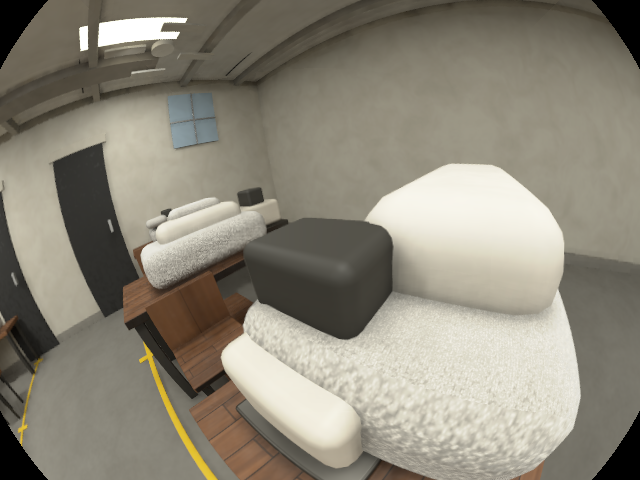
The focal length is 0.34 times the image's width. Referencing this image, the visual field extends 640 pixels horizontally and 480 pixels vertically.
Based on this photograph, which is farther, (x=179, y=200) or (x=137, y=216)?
(x=179, y=200)

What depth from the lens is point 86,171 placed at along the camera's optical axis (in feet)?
5.00

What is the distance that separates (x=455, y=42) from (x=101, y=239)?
4.81 meters

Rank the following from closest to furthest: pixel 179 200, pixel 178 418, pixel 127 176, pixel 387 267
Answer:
pixel 387 267, pixel 178 418, pixel 127 176, pixel 179 200

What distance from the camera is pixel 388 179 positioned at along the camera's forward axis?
259.2 centimetres

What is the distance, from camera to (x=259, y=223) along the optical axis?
1370mm

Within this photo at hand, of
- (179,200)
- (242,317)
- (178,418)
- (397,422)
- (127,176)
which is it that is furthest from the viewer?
(179,200)

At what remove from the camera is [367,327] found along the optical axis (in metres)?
0.21

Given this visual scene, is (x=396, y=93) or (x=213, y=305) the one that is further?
(x=396, y=93)

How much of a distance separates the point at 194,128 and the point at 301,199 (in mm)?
2153

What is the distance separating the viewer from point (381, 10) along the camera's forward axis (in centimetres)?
145.4

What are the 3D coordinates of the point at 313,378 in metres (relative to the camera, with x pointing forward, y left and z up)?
(0.198, 0.007, -0.146)

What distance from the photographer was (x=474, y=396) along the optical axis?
11.2 centimetres

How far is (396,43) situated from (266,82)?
2.41 metres

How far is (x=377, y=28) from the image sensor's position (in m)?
1.73

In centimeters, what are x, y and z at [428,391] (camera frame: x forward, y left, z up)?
(13.5, -9.0, -12.5)

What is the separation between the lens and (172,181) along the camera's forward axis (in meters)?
2.58

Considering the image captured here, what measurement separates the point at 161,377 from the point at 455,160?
11.163 feet

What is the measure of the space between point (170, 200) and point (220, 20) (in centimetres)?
244.3

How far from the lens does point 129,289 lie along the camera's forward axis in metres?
1.03

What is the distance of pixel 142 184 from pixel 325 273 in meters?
3.27

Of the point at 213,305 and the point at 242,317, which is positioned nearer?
the point at 213,305

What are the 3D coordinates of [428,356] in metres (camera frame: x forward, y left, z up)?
(0.161, -0.098, -0.105)
